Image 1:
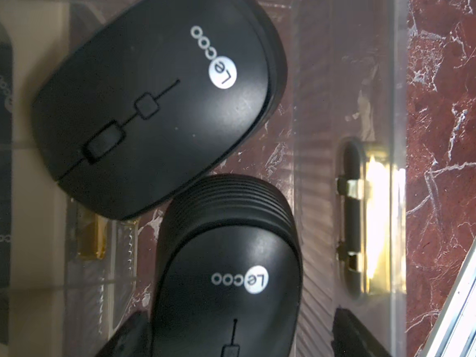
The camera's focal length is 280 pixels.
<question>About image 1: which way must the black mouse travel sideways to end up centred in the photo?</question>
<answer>right</answer>
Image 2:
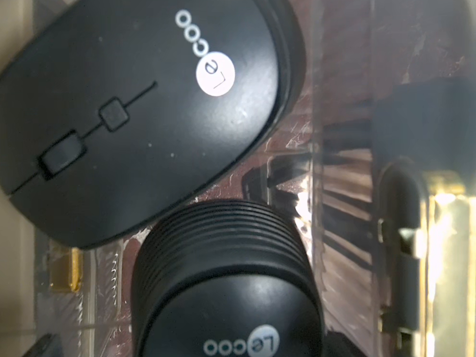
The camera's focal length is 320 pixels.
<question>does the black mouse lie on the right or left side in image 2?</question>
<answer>left</answer>
